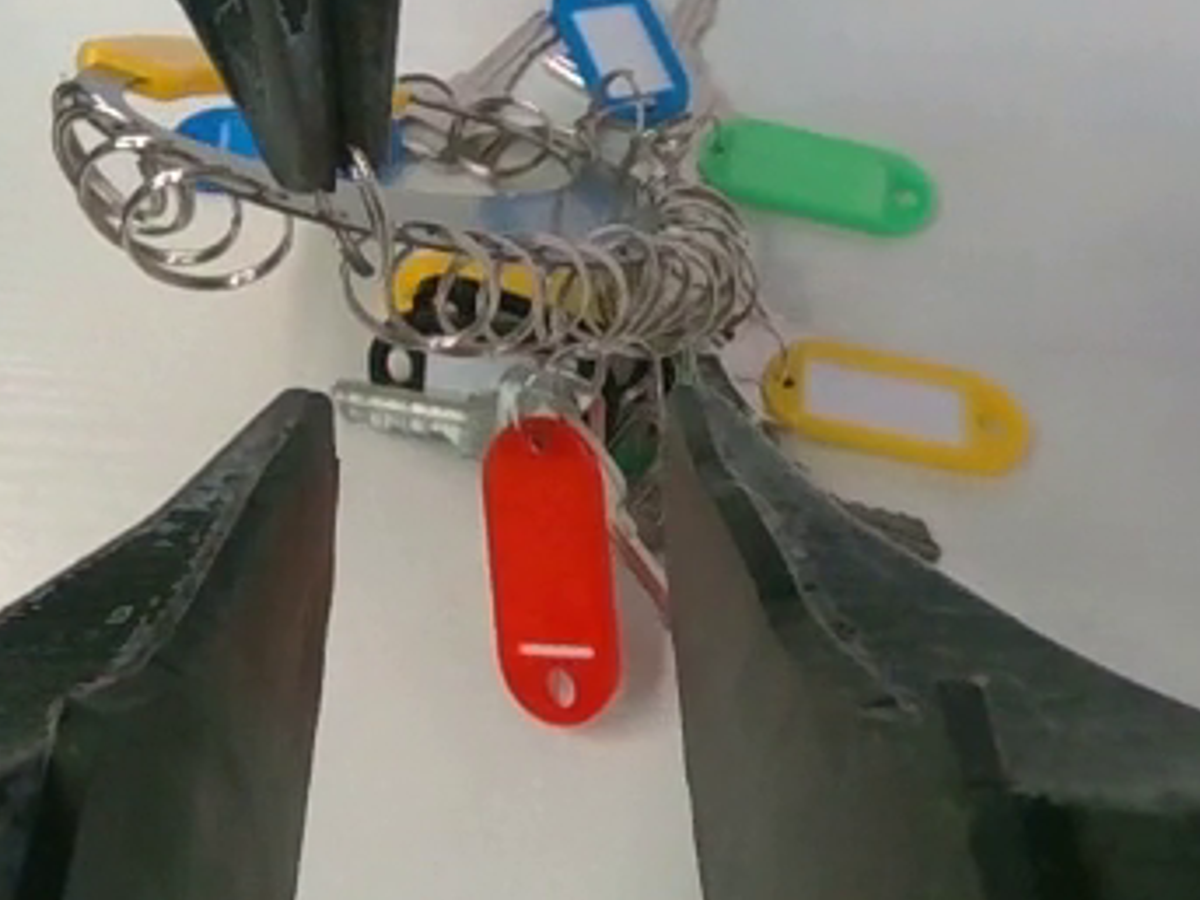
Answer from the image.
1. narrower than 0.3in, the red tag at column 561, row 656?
no
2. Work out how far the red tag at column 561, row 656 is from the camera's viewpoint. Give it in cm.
It's 23cm away.
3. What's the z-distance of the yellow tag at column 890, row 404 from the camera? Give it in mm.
Around 280mm.
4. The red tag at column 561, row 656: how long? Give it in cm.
My estimate is 5cm.
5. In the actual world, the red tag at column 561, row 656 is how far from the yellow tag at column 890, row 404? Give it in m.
Close to 0.08m.
